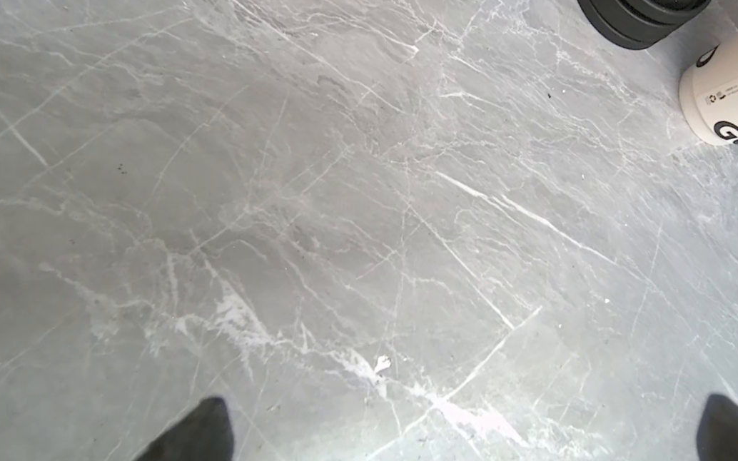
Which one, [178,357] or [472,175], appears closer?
[178,357]

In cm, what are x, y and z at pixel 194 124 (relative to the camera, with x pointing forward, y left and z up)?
(23.1, 7.5, 4.6)

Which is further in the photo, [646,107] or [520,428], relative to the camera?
[646,107]

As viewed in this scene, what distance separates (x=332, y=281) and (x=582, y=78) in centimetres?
19.6

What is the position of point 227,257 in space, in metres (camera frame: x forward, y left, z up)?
(0.229, 0.058, -0.009)

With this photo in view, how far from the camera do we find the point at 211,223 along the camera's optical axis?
0.229 metres

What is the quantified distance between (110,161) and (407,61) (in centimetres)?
14.2

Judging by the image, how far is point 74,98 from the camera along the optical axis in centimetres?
22.2

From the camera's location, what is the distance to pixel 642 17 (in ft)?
0.868

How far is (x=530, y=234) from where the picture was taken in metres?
0.264

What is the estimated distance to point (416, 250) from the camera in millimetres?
248

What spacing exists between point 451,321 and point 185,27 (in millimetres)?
182

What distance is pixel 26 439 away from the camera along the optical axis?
0.210m

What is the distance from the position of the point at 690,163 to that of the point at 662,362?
0.129m

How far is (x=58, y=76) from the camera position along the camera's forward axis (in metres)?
0.221

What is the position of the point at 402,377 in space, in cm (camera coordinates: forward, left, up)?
(24.1, -1.8, -6.3)

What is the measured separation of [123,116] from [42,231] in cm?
5.0

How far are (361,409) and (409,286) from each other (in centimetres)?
5.4

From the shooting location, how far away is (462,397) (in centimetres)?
24.7

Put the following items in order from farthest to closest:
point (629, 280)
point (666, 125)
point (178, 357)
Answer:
point (666, 125), point (629, 280), point (178, 357)

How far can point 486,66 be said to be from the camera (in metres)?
0.268

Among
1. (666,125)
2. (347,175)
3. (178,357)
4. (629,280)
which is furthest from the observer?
(666,125)

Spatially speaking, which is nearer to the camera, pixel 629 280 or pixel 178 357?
pixel 178 357
